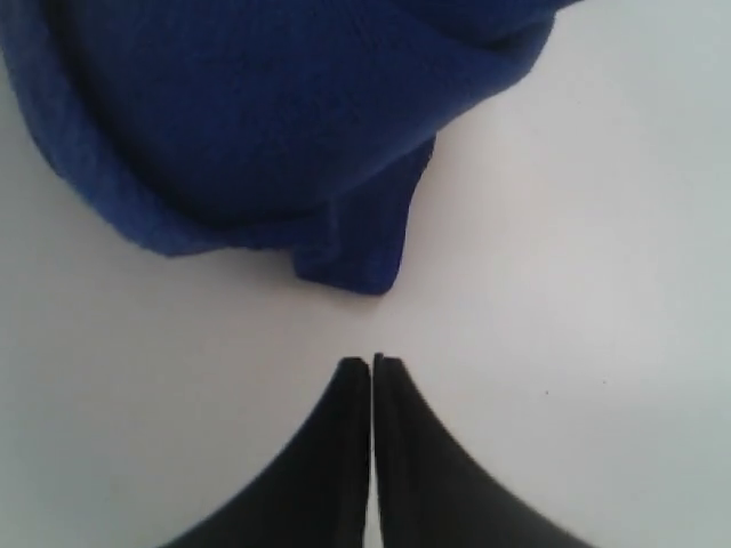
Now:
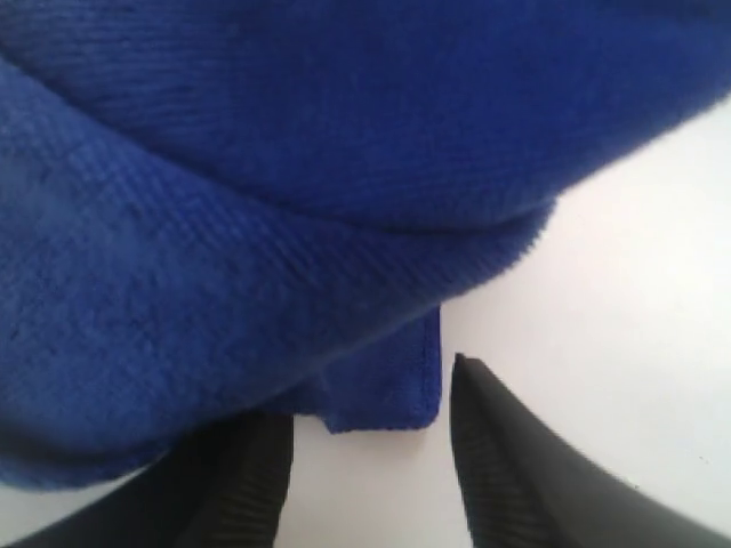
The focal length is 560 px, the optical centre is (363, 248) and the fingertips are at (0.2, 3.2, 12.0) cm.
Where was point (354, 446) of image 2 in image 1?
[315, 298]
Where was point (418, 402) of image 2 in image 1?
[376, 273]
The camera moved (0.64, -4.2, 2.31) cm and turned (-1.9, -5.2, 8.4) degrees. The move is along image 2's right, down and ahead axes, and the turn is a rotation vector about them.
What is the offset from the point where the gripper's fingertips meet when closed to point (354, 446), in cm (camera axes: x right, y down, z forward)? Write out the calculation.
Same point in image 1: (315, 298)
Lens distortion: small
With the camera's turn undone = (315, 298) rotated by (1.9, 5.2, -8.4) degrees = (372, 282)
Disparity in y = 282 − 446 = -164 px
Pixels from centre = 282 − 248 = 34 px
Depth = (focal length × move down − pixels from centre × move ahead) / disparity = (560 × (-4.2) − 34 × 2.31) / (-164) = (-2352 − 78.54) / (-164) = -2430.54 / (-164) = 14.8 cm
Right of the camera = (x − centre x) × depth / focal length = (354 − 363) × 14.8 / 560 = -0.2 cm
Down from the camera = (y − centre y) × depth / focal length = (446 − 248) × 14.8 / 560 = 5.2 cm
Offset = (right, down, depth) − fingertips = (-0.2, 5.2, 14.8) − (0.2, 3.2, 12.0) = (-0.4, 2.0, 2.8) cm
Between the fingers? no
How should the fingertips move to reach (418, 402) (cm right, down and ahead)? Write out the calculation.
Same point in image 1: (376, 273)
Lens distortion: small
With the camera's turn undone = (376, 273) rotated by (1.9, 5.2, -8.4) degrees = (429, 249)
Disparity in y = 249 − 402 = -153 px
Pixels from centre = 249 − 248 = 1 px
Depth = (focal length × move down − pixels from centre × move ahead) / disparity = (560 × (-4.2) − 1 × 2.31) / (-153) = (-2352 − 2.31) / (-153) = -2354.31 / (-153) = 15.4 cm
Right of the camera = (x − centre x) × depth / focal length = (418 − 363) × 15.4 / 560 = 1.5 cm
Down from the camera = (y − centre y) × depth / focal length = (402 − 248) × 15.4 / 560 = 4.2 cm
Offset = (right, down, depth) − fingertips = (1.5, 4.2, 15.4) − (0.2, 3.2, 12.0) = (1.3, 1.0, 3.4) cm
Between the fingers? no
